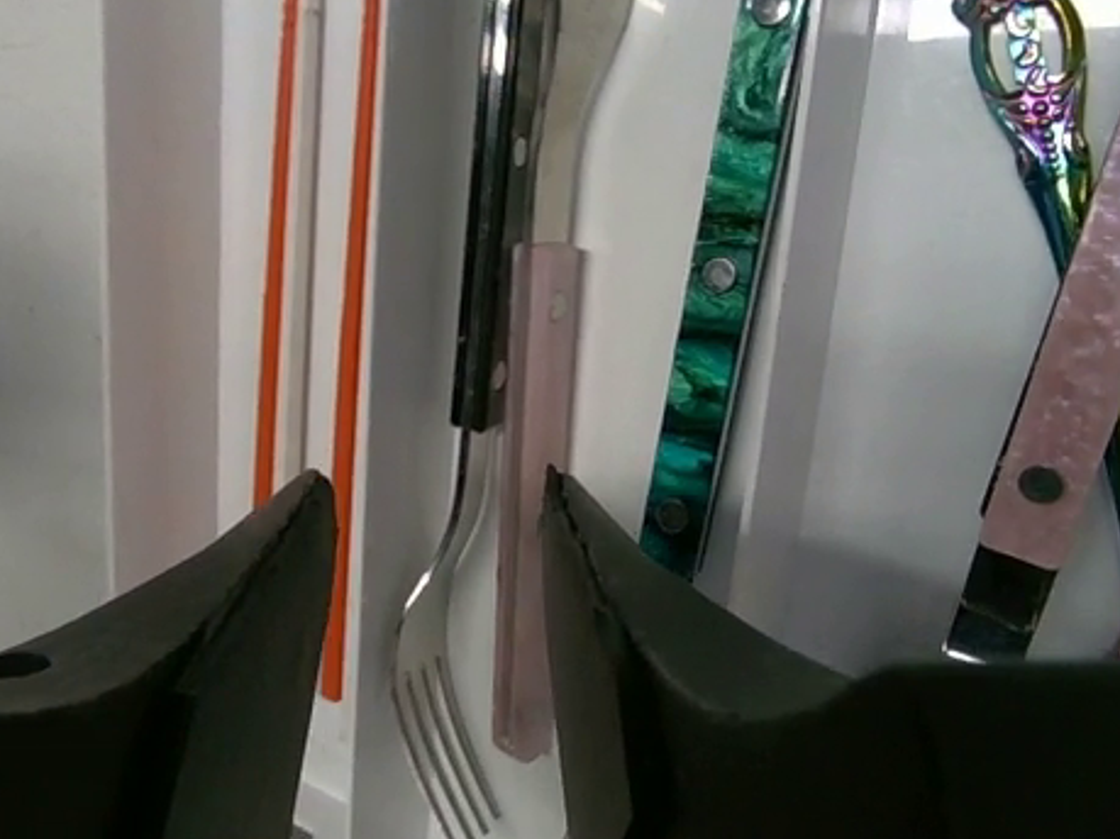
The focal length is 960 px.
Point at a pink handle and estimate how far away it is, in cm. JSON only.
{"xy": [545, 274], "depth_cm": 19.4}
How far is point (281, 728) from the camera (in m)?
0.11
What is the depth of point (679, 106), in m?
0.18
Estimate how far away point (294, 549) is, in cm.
11.5
